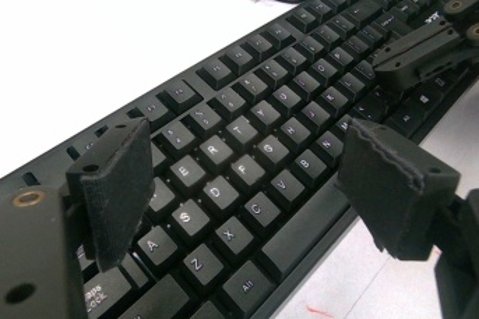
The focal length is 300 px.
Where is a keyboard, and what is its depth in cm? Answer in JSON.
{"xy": [249, 215], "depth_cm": 14.3}
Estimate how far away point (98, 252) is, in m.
0.081
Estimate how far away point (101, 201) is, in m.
0.075
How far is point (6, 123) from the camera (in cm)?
17.2
